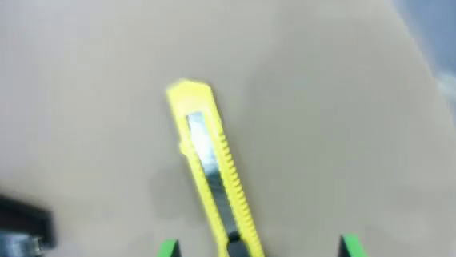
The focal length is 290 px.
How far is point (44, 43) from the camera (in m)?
0.14
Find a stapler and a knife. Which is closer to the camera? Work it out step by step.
Stapler: pixel (21, 230), depth ≈ 14.6 cm
Knife: pixel (214, 178), depth ≈ 16.6 cm
Depths: 14.6 < 16.6
Closer: stapler
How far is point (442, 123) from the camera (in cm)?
16.5
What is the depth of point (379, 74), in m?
0.15
